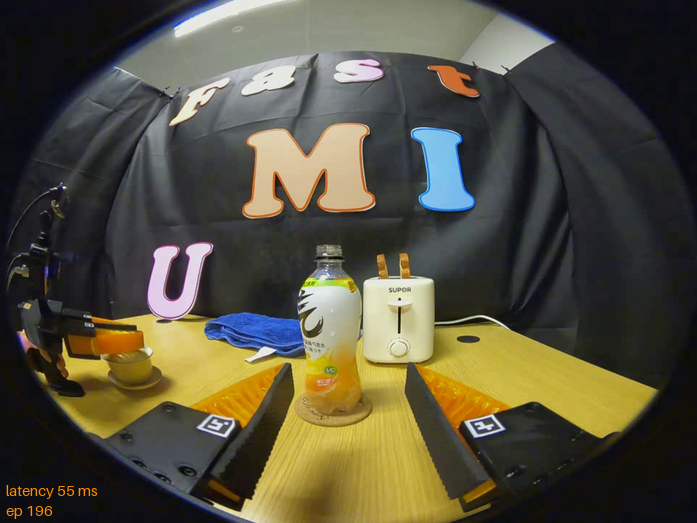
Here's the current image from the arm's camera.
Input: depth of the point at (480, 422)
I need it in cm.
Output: around 6.1 cm
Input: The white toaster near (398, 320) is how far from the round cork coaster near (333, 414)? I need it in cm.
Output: around 20.8 cm
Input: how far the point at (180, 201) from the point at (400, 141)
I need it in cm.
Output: around 84.4 cm
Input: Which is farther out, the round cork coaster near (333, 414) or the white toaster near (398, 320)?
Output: the white toaster
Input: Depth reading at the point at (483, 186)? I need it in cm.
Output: around 68.8 cm
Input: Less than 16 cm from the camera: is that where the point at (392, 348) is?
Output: no
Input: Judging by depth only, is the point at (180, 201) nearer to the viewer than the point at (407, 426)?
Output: no
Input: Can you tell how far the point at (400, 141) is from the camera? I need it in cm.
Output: around 65.8 cm
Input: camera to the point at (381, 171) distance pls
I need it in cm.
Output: around 65.6 cm
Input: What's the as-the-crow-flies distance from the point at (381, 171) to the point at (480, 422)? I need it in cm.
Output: around 70.8 cm
